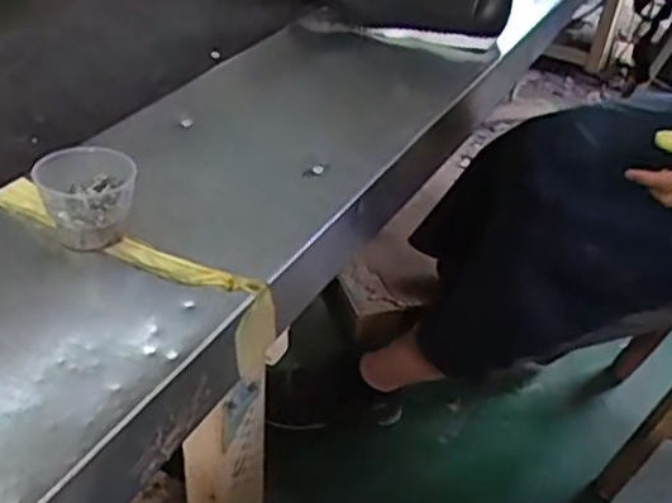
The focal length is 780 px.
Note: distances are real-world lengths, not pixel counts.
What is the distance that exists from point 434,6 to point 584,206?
0.293m

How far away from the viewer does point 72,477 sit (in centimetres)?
38.9

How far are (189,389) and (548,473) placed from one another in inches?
37.05

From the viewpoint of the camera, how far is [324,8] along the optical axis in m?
0.903

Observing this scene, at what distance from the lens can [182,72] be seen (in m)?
0.851

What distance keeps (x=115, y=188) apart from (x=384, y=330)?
0.830m

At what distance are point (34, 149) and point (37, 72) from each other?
186 millimetres

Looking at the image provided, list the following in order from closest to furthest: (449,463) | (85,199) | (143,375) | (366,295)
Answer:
(143,375) → (85,199) → (449,463) → (366,295)

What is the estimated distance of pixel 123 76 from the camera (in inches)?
33.89

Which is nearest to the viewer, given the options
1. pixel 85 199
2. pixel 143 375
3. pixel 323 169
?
pixel 143 375

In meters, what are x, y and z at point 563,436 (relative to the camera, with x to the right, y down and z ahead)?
(0.383, 0.312, 1.314)

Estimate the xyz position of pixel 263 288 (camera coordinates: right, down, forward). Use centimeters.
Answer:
(-4.7, 2.4, 50.7)

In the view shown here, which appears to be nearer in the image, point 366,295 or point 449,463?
point 449,463

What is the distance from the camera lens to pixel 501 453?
1.280 metres

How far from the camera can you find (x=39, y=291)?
0.499 m

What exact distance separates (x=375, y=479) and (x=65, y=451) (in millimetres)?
885

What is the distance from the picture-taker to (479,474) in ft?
4.071

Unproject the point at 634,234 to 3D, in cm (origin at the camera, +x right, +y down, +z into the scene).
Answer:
(34.9, -2.0, 91.2)

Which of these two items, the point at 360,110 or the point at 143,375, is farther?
the point at 360,110

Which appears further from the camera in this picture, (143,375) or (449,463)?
(449,463)

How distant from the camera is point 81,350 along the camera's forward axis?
457 millimetres

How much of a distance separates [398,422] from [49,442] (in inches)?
36.38

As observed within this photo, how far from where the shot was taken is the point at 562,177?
961 millimetres
